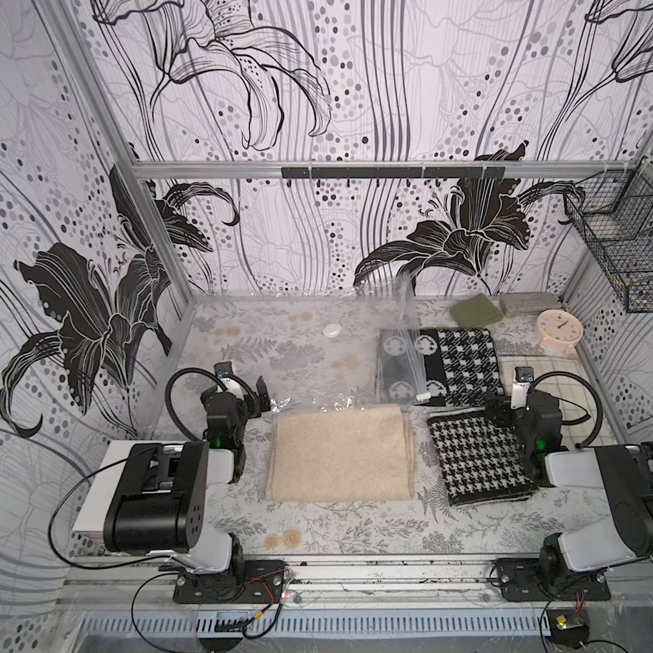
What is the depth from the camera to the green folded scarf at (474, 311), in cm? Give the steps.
Actual size ~ 14.7 cm
Edge pixels: (450, 315), (498, 307)
Apparent size = sqrt((498 - 450)**2 + (315 - 307)**2) = 49 px
Focal length ~ 400 px
Depth = focal length * actual size / apparent size = 400 * 14.7 / 49 = 120.0 cm
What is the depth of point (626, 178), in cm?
94.1
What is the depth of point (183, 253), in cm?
113.9
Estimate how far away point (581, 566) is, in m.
0.611
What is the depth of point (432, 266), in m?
1.201
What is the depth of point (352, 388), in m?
1.026
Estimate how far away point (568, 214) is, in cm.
100.7
